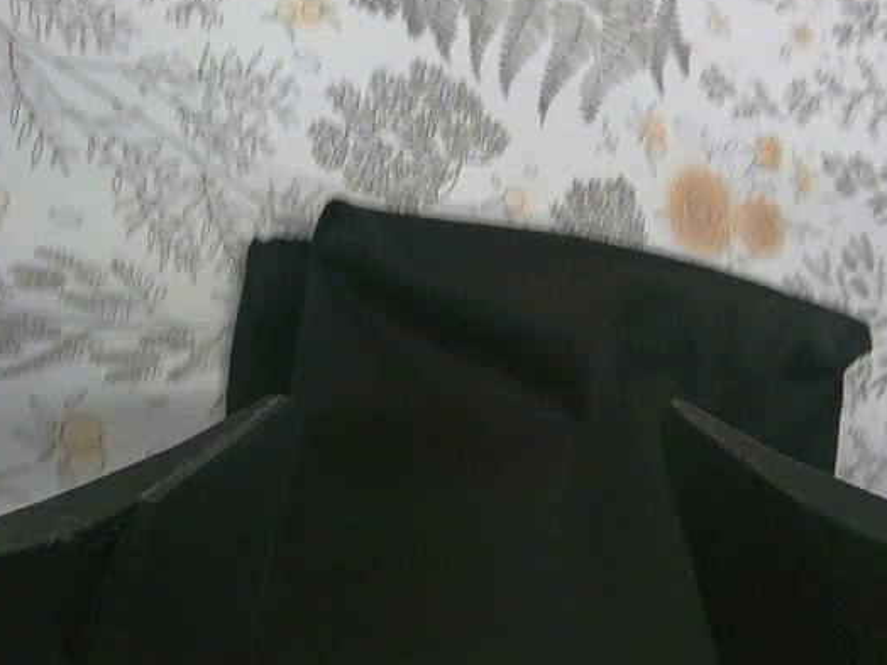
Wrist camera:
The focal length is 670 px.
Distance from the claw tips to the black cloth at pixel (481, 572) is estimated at 10.0 centimeters.
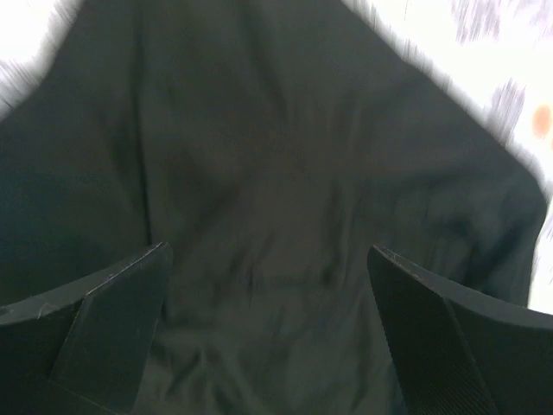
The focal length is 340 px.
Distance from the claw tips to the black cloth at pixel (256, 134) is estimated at 10.5 centimeters.
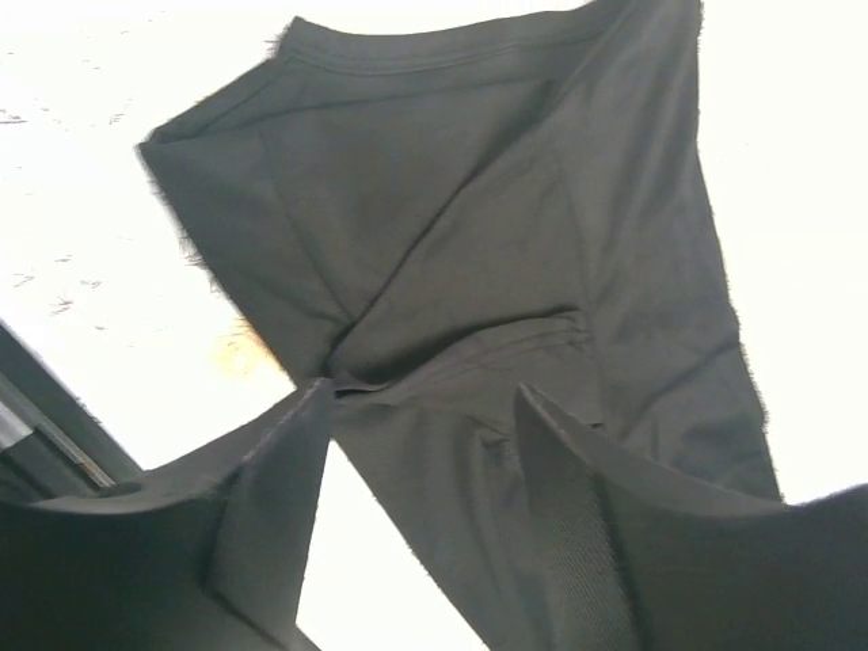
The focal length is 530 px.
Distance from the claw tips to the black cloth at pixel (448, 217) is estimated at 11.3 centimeters.
